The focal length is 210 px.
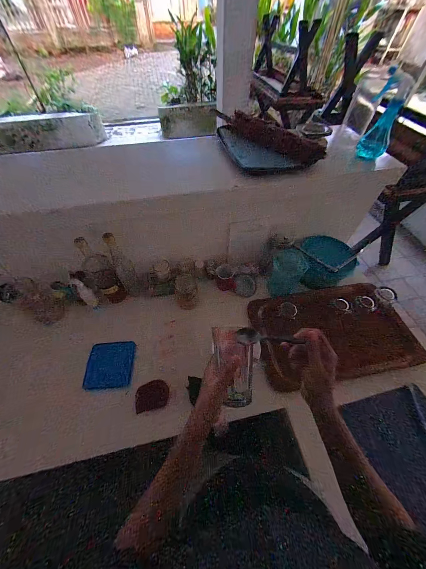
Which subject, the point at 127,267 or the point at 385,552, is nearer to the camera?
the point at 385,552

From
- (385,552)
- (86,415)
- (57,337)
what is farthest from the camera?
(57,337)

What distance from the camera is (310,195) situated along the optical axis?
2.246 ft

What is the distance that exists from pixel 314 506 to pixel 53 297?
830 mm

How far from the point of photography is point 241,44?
5.877 ft

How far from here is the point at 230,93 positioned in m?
2.018

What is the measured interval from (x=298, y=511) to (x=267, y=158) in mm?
847

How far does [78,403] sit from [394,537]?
0.718 meters

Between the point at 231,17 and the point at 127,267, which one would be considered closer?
the point at 127,267

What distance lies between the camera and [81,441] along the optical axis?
0.562 metres

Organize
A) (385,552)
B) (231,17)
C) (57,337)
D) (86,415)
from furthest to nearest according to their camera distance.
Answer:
(231,17), (57,337), (86,415), (385,552)

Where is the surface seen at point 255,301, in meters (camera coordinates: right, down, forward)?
(0.154, 0.060, 0.752)

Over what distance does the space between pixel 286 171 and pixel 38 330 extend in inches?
36.25

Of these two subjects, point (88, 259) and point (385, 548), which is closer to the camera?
point (385, 548)

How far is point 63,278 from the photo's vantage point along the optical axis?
72.2 cm

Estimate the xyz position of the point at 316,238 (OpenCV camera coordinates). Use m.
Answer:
(0.363, -0.161, 0.729)

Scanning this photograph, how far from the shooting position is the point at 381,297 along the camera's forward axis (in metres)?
0.669

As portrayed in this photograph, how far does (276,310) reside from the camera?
0.738 m

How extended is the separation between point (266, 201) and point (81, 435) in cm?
90.5

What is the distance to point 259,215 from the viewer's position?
75.8 cm

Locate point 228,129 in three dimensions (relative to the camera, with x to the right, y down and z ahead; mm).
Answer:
(57, -565, 763)

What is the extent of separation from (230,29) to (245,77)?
33.7cm

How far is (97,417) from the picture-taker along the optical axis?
603mm
